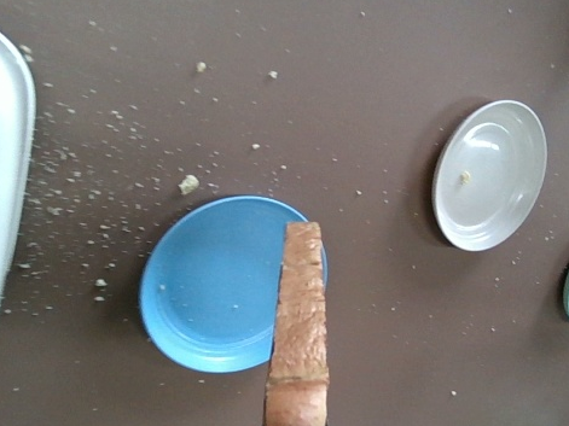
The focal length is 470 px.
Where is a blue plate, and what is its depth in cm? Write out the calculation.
Location: (209, 280)
Edges: (192, 368), (238, 197)
Size in the image = sqrt((238 - 192)^2 + (368 - 197)^2) = 177 px
Real size: about 18.6 cm
Depth = focal length * real size / size in the image = 470 * 18.6 / 177 = 49.4 cm
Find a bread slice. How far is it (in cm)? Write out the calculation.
Location: (298, 373)
Edges: (273, 350), (325, 353)
Size in the image = sqrt((325 - 273)^2 + (353 - 350)^2) = 52 px
Real size: about 1.6 cm
Depth = focal length * real size / size in the image = 470 * 1.6 / 52 = 14.5 cm
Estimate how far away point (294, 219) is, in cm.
49.7
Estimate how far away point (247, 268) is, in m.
0.50
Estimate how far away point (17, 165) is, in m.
0.25
